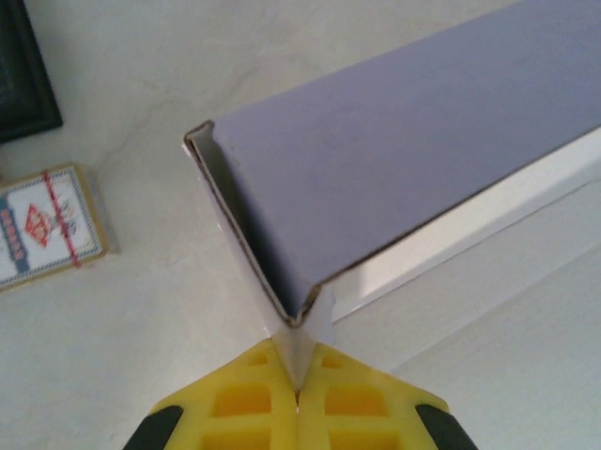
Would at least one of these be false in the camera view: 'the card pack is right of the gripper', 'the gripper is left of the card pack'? Yes.
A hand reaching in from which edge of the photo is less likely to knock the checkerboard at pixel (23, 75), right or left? Right.
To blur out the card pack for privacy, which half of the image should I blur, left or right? Left.
